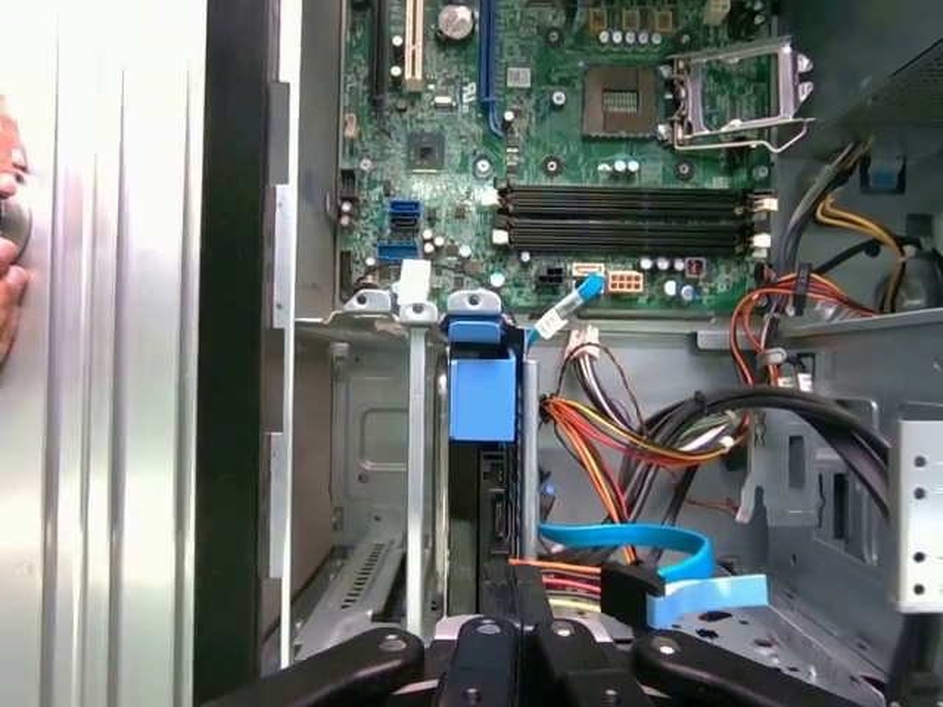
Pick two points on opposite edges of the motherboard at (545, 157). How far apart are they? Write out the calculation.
Actual size ≈ 24.1 cm
Endpoints: (341, 157), (769, 157)
Size in pixels = 769 − 341 = 428 px
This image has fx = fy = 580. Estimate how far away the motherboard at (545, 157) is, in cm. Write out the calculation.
Distance from the camera = focal length × actual size / size in pixels = 580 × 24.1 / 428 = 32.7 cm
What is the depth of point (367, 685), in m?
0.095
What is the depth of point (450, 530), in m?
0.191
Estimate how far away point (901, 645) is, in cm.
20.2
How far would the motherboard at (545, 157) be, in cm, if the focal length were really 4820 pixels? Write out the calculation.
Distance from the camera = focal length × actual size / size in pixels = 4820 × 24.1 / 428 = 271.4 cm
